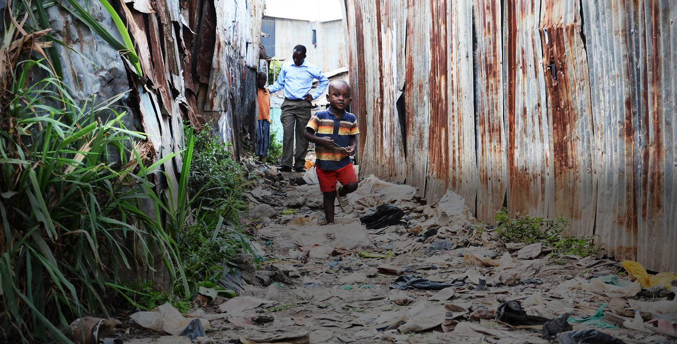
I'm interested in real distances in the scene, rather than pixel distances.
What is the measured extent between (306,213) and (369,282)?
284cm

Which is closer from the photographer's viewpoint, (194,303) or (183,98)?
(194,303)

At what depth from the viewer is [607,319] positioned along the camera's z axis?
2228mm

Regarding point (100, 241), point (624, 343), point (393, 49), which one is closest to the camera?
point (624, 343)

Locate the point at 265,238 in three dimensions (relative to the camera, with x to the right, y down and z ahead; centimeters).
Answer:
(-61, 55, 457)

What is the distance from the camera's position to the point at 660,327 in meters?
2.06

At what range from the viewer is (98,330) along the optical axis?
81.7 inches

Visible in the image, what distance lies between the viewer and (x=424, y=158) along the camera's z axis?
20.0 ft

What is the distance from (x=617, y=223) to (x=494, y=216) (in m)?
1.42

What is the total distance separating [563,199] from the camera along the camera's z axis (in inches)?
142

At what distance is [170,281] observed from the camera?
2.68 meters

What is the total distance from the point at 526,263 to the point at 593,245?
15.8 inches

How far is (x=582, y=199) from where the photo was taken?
340 cm

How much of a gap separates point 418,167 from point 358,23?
350 centimetres

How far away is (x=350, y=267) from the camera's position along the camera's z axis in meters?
3.60

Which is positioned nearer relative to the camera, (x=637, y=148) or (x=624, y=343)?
(x=624, y=343)

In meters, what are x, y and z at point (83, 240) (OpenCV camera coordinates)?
(-1.00, 0.27, 2.16)

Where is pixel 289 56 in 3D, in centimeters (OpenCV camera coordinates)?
(-239, -563, 2681)

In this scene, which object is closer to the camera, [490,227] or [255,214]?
[490,227]

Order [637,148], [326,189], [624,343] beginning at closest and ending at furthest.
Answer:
[624,343]
[637,148]
[326,189]

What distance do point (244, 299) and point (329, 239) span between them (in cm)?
187

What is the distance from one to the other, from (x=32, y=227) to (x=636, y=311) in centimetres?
238

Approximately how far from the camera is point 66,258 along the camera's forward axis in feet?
7.16
